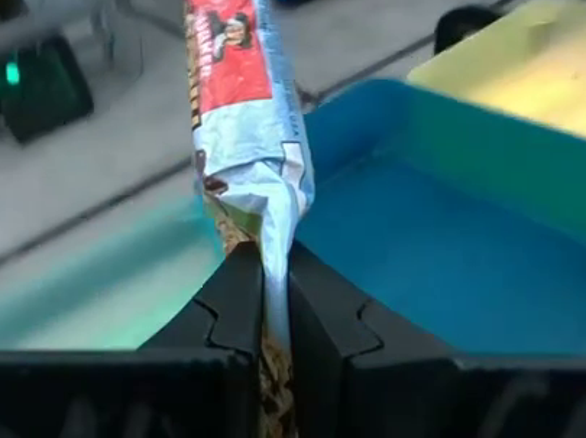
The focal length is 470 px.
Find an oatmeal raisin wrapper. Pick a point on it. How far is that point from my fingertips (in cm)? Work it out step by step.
Where the fingertips would meet: at (273, 265), depth ≈ 11.0 cm
Oatmeal raisin wrapper: at (252, 164), depth ≈ 10.4 cm
Forward = object depth - fingertip depth = 10.4 - 11.0 = -0.6 cm
Right of the fingertips ≈ -0.5 cm
Down from the fingertips ≈ -2.3 cm
Total distance = √(forward² + right² + down²) = √((-0.6)² + (-0.5)² + (-2.3)²) = 2.4 cm
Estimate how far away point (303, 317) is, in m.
0.077
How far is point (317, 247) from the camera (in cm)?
33.8
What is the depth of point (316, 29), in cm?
287.0
